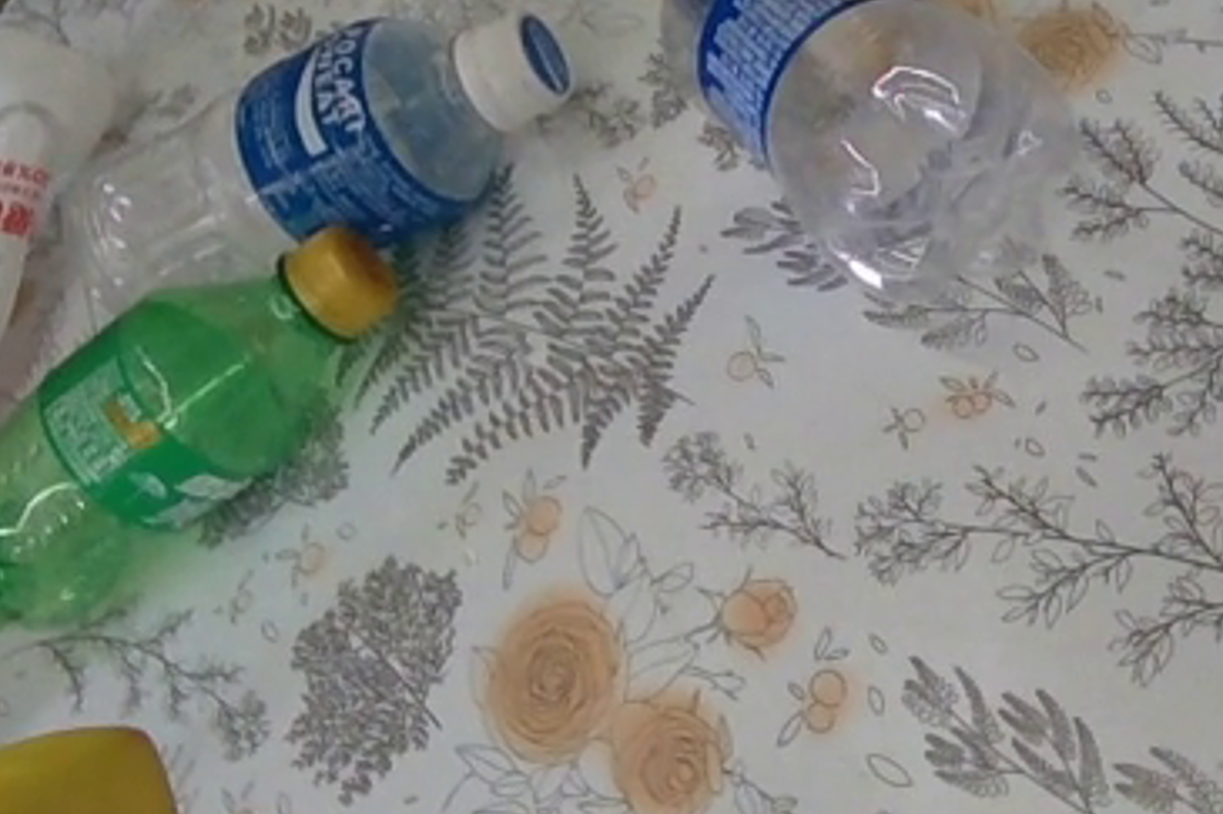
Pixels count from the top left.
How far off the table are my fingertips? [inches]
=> The drop is 7.0 inches.
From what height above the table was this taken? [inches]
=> The camera is at 10.6 inches.
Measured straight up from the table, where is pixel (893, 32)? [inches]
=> It's 2.5 inches up.
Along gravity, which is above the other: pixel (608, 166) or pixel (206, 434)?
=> Pixel (206, 434) is higher.
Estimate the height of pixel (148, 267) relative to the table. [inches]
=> Its height is 1.8 inches.
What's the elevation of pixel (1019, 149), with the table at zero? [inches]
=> Its height is 1.8 inches.
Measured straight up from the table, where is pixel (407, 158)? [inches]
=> Its height is 1.7 inches.
